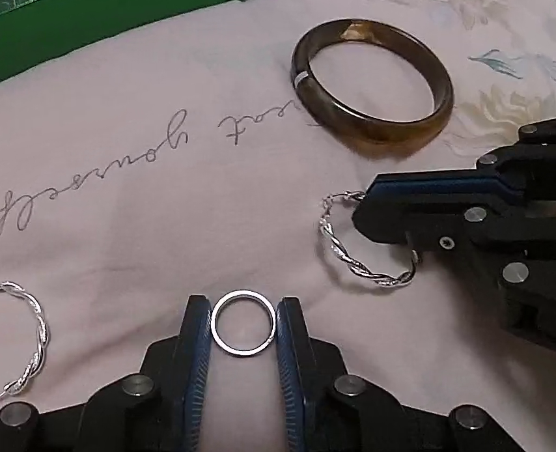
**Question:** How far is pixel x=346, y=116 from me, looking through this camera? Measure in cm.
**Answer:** About 14.7 cm.

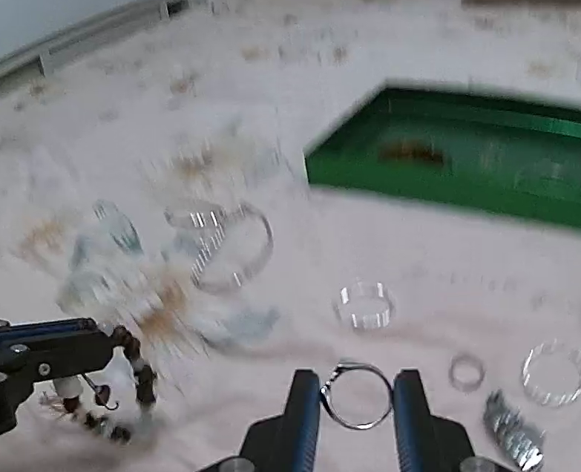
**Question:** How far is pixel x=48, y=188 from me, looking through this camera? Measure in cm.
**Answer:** About 52.2 cm.

